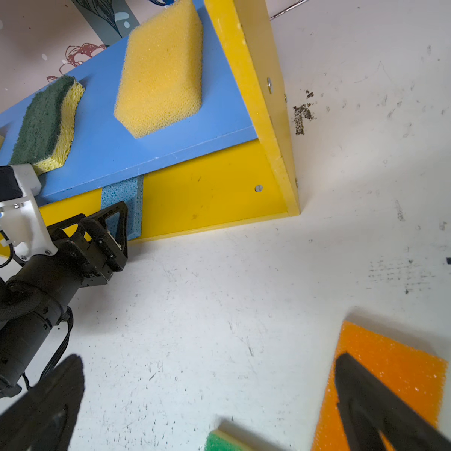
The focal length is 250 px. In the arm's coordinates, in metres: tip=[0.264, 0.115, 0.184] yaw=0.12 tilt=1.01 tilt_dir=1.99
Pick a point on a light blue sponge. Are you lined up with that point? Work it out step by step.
Light blue sponge: at (136, 194)
Where the gripper would land, going straight down: (290, 366)
Error right in the image ≈ -0.192 m
Error up in the image ≈ 0.212 m
Image right, in the arm's axes = (cos(yaw), sin(yaw)) = (cos(0.12), sin(0.12)) = (0.993, 0.120)
Image up, in the arm's axes = (-sin(yaw), cos(yaw)) = (-0.120, 0.993)
Move = error right * image right + error up * image up = -0.192 * (0.993, 0.120) + 0.212 * (-0.120, 0.993) = (-0.216, 0.187) m
Target = tip + move = (0.264, 0.115) + (-0.216, 0.187) = (0.048, 0.302) m
Length of the move = sqrt((-0.216)^2 + 0.187^2) = 0.286 m
Lined up (within 0.02 m)? 0.286 >= 0.02, so no
